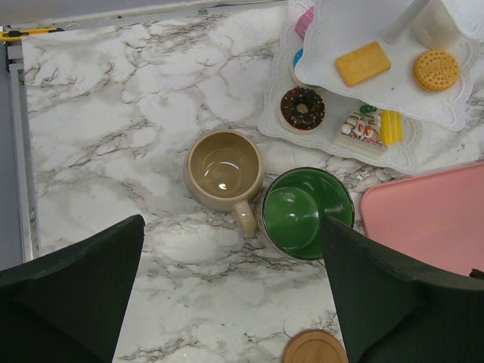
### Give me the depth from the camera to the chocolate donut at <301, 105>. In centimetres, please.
About 43.3 centimetres

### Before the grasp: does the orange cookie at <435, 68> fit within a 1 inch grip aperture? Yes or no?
No

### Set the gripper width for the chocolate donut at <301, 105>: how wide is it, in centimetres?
About 6.7 centimetres

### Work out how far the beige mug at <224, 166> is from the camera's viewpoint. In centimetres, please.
About 41.4 centimetres

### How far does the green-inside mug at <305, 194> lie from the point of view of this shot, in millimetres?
About 380 millimetres

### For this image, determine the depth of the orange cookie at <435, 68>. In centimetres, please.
About 32.9 centimetres

